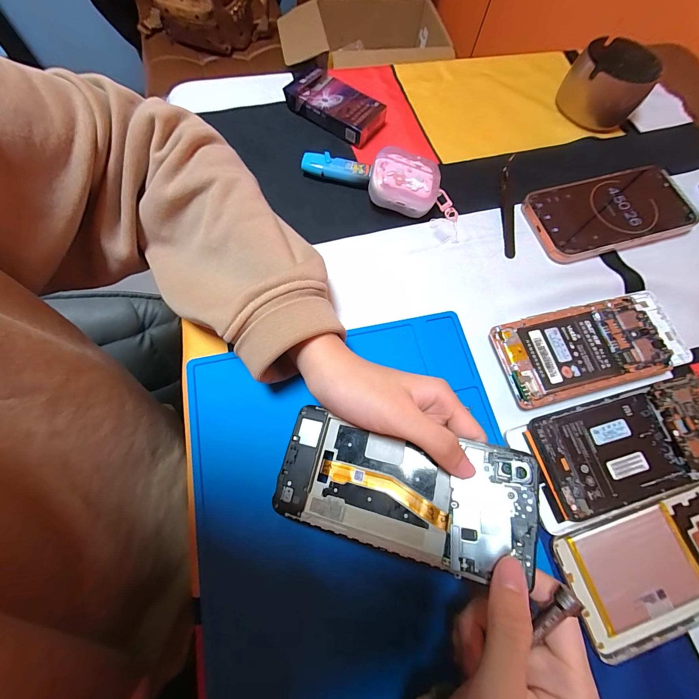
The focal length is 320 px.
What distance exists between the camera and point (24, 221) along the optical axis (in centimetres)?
21.5

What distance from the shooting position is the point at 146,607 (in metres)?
0.306

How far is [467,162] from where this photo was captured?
34.7 cm

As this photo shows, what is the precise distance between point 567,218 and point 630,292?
0.090 meters

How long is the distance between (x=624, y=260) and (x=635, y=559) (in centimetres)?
26.1

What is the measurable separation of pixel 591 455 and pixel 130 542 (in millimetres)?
415

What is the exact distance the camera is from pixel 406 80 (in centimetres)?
38.5

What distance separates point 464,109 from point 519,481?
1.342ft

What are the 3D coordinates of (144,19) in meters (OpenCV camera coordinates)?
(-0.560, -0.902, 0.864)

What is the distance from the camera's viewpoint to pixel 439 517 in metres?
0.180

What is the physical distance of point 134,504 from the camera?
12.41 inches

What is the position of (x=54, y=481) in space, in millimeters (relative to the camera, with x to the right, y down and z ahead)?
(-235, 105, 252)

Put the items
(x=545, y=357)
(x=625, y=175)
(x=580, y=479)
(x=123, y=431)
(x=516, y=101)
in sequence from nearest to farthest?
1. (x=580, y=479)
2. (x=545, y=357)
3. (x=123, y=431)
4. (x=625, y=175)
5. (x=516, y=101)

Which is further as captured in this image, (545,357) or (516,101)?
(516,101)

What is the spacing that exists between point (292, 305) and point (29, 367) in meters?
0.185

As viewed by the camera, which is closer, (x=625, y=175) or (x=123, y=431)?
(x=123, y=431)

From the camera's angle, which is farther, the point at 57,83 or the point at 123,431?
the point at 123,431

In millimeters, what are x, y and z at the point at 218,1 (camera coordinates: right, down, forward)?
(-315, -837, 760)

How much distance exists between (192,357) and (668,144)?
0.570 meters

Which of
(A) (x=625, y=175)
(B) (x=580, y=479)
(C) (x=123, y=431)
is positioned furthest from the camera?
(A) (x=625, y=175)

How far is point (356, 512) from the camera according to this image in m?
0.192

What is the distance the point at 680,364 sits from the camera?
0.893 ft

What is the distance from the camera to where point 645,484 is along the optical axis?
23.2cm
